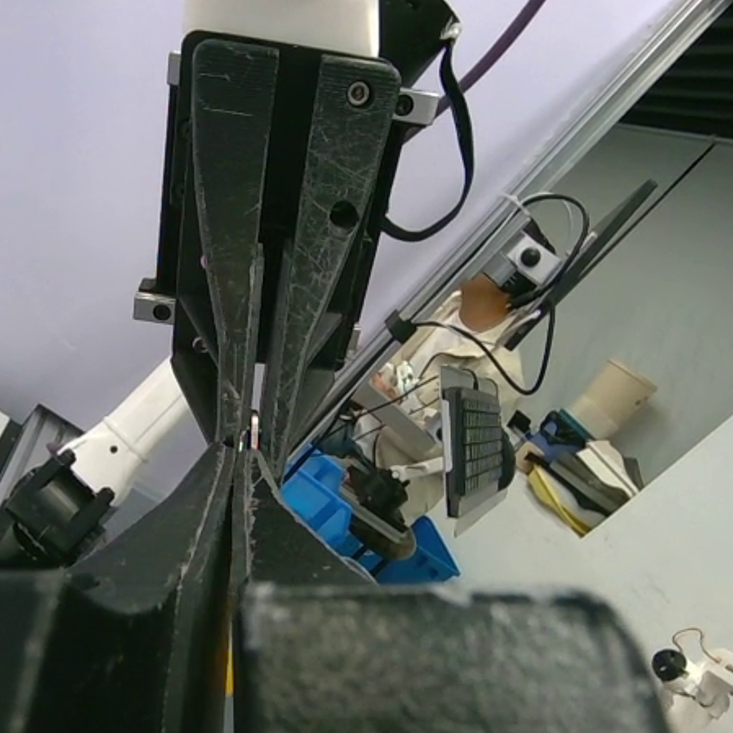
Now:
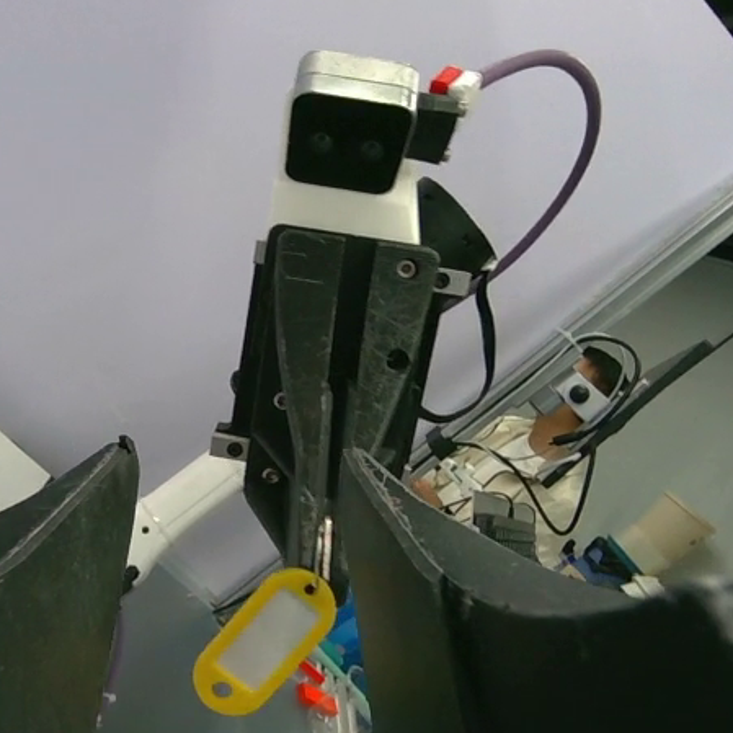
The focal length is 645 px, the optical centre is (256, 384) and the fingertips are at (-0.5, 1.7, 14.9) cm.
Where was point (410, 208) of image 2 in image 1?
[369, 4]
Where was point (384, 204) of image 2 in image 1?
[333, 0]
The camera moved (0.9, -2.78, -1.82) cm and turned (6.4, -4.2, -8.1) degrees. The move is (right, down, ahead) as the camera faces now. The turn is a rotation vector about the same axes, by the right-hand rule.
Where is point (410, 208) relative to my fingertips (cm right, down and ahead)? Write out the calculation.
Same point in image 1: (369, 4)
Lens distortion: small
Corrected for the turn = (369, 4) rotated by (-6.4, 4.2, 8.1) degrees = (457, 111)
Parallax in y = 111 - 208 = -97 px
Pixels from centre = 111 - 384 = -273 px
Depth = (focal length * move down - pixels from centre * move ahead) / parallax = (645 * (-2.78) - (-273) * (-1.82)) / (-97) = (-1793.1 - 496.86) / (-97) = -2289.96 / (-97) = 23.6 cm
Right of the camera = (x - centre x) * depth / focal length = (410 - 256) * 23.6 / 645 = 5.6 cm
Down from the camera = (y - centre y) * depth / focal length = (208 - 384) * 23.6 / 645 = -6.4 cm
Offset = (right, down, depth) - fingertips = (5.6, -6.4, 23.6) - (-0.5, 1.7, 14.9) = (6.1, -8.1, 8.7) cm
Between the fingers? no
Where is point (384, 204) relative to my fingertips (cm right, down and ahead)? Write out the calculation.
Same point in image 1: (333, 0)
Lens distortion: small
Corrected for the turn = (333, 0) rotated by (-6.4, 4.2, 8.1) degrees = (422, 104)
Parallax in y = 104 - 204 = -100 px
Pixels from centre = 104 - 384 = -280 px
Depth = (focal length * move down - pixels from centre * move ahead) / parallax = (645 * (-2.78) - (-280) * (-1.82)) / (-100) = (-1793.1 - 509.6) / (-100) = -2302.7 / (-100) = 23.0 cm
Right of the camera = (x - centre x) * depth / focal length = (384 - 256) * 23.0 / 645 = 4.6 cm
Down from the camera = (y - centre y) * depth / focal length = (204 - 384) * 23.0 / 645 = -6.4 cm
Offset = (right, down, depth) - fingertips = (4.6, -6.4, 23.0) - (-0.5, 1.7, 14.9) = (5.1, -8.1, 8.1) cm
Between the fingers? no
